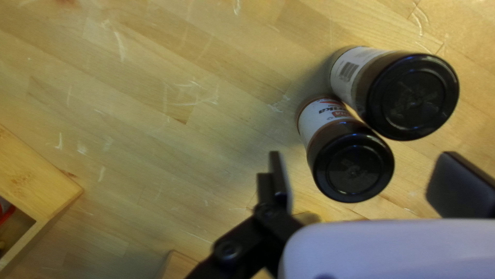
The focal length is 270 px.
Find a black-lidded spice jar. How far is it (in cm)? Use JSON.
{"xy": [397, 85], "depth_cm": 13.2}
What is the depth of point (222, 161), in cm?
27.4
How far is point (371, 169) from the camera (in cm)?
14.5
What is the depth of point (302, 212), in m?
0.290
